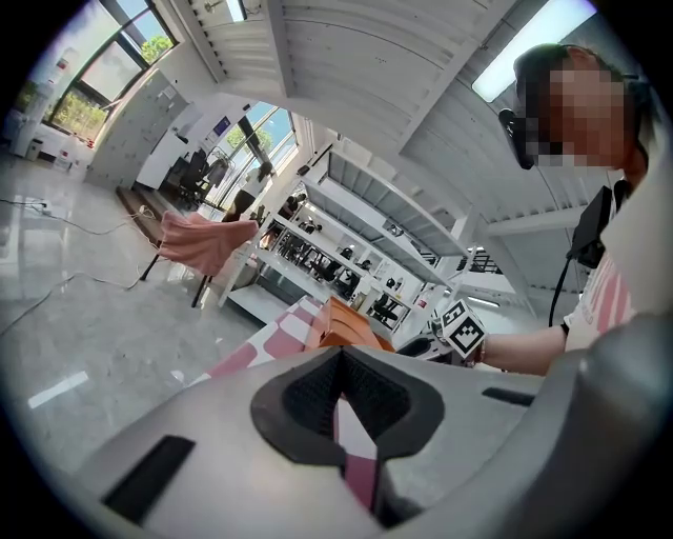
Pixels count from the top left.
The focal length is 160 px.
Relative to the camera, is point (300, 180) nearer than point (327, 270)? Yes
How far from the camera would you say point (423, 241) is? About 6.6 ft
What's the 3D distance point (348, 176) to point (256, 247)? About 4.1 ft
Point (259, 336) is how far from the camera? About 0.7 ft
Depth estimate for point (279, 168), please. About 20.9 ft
